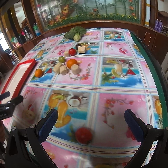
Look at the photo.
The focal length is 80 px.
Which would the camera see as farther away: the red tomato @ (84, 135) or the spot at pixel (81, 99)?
the spot at pixel (81, 99)

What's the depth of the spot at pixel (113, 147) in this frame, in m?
0.111m

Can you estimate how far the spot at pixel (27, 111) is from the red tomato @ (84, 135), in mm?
162mm

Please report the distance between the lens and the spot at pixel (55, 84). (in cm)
24.0cm

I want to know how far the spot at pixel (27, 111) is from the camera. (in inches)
6.7in

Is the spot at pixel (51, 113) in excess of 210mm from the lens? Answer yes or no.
no

